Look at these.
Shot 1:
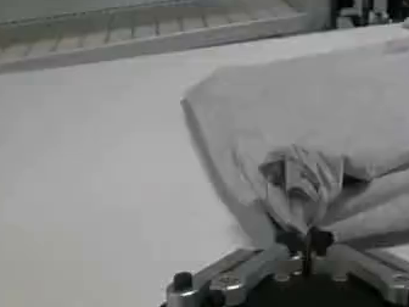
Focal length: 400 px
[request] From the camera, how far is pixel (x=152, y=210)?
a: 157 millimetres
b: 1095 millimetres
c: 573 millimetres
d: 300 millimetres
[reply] d
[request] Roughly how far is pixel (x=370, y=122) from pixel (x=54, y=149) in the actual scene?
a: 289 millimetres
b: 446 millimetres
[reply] a
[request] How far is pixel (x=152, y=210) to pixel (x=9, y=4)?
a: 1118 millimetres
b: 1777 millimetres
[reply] a
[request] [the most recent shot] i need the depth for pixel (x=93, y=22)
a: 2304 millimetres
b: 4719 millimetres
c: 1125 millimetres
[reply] c
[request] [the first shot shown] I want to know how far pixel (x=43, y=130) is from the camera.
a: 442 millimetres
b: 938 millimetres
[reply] a
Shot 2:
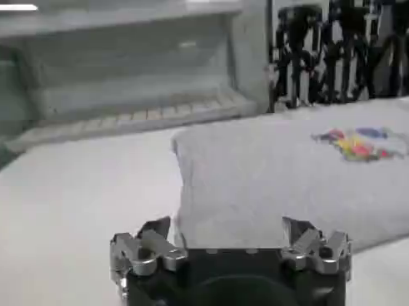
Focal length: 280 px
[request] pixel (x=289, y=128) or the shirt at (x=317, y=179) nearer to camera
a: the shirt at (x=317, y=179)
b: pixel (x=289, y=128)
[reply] a
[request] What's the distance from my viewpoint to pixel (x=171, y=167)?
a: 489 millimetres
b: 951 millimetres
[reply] a
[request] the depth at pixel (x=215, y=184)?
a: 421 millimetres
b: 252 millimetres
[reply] a
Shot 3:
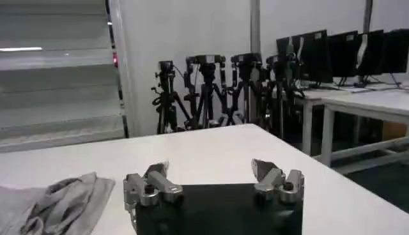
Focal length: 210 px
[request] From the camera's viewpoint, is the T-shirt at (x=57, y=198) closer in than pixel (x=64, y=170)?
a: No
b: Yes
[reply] b
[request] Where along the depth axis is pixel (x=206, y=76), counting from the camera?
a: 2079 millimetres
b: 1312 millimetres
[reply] b
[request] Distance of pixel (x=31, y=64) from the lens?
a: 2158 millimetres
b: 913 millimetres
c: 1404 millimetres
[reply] b
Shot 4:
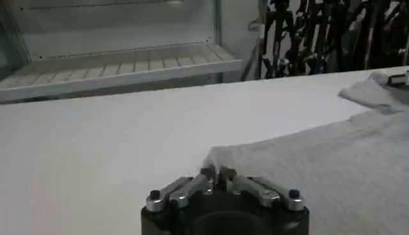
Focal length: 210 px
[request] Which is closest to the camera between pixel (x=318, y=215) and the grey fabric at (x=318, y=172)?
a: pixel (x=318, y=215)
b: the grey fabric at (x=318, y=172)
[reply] a
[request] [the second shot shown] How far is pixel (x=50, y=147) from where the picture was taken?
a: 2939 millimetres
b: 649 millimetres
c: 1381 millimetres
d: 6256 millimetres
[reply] b
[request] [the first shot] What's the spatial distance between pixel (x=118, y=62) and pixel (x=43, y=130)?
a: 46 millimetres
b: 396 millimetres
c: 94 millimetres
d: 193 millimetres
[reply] d
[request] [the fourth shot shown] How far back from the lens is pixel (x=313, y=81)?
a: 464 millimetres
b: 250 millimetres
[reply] a
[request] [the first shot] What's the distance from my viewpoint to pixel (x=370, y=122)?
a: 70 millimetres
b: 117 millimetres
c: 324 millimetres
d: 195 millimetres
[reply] c
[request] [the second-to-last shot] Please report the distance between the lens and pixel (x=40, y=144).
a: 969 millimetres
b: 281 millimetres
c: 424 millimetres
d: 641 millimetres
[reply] a
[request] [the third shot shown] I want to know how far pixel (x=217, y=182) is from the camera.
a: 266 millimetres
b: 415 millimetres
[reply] b
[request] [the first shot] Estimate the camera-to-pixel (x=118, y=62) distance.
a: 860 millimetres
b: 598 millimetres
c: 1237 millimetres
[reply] b
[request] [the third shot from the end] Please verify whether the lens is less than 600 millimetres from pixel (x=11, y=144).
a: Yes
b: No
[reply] b
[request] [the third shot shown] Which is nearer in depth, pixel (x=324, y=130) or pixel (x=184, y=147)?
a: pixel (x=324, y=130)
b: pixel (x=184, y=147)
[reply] b
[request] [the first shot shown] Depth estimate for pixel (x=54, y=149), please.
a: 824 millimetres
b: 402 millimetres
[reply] b
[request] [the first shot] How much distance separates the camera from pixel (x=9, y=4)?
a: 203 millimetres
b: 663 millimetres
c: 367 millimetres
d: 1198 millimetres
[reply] d
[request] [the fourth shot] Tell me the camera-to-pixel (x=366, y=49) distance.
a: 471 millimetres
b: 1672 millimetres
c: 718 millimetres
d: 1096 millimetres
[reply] d
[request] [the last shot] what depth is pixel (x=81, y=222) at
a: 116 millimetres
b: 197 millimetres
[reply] b
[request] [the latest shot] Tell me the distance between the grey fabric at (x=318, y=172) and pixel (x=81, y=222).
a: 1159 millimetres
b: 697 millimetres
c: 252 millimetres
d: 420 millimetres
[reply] c
